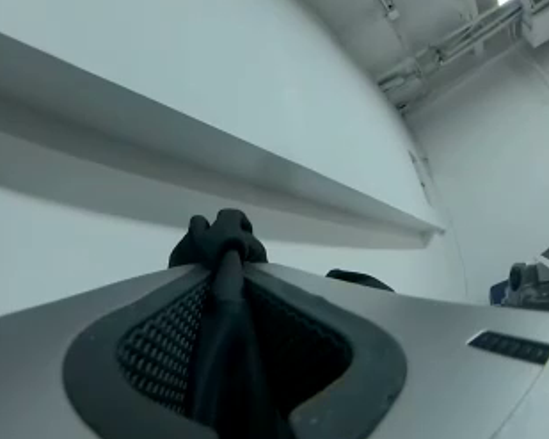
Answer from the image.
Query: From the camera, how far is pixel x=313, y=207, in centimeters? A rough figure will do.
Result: Its depth is about 95 centimeters.
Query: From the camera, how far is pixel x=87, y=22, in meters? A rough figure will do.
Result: I'd say 0.26 meters.
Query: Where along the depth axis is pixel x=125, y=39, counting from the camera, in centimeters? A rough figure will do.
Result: It's about 31 centimeters away.
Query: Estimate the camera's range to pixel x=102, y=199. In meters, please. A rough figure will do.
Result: The camera is 0.39 meters from pixel x=102, y=199.
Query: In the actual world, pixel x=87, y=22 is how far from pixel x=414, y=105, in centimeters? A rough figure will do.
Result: Around 369 centimeters, point to point.
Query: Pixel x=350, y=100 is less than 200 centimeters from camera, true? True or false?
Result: true
